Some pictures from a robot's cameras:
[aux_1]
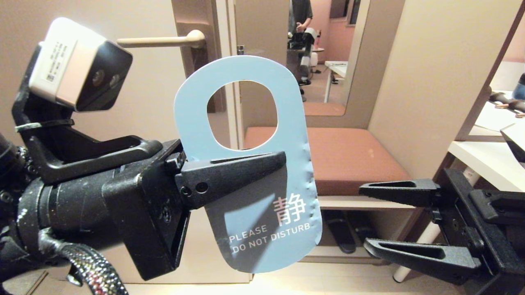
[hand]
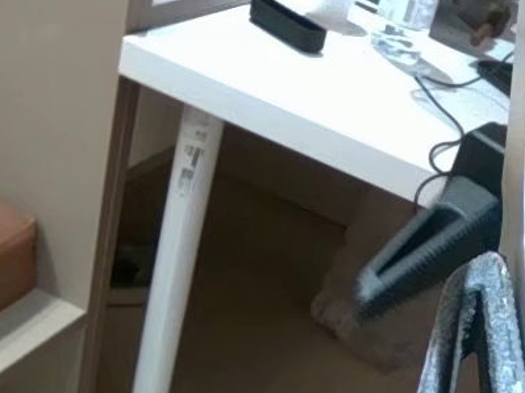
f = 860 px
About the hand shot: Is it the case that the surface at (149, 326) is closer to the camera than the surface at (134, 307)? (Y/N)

Y

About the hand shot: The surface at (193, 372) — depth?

1.51 m

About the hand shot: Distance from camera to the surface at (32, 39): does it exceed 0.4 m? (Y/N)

Y

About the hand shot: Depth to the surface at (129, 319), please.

1.25 m

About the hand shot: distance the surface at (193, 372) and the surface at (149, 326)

0.59 m

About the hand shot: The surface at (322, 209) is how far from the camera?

2.08 m

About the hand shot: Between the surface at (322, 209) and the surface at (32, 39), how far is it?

1.30 m

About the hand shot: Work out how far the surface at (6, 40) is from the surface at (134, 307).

0.49 m

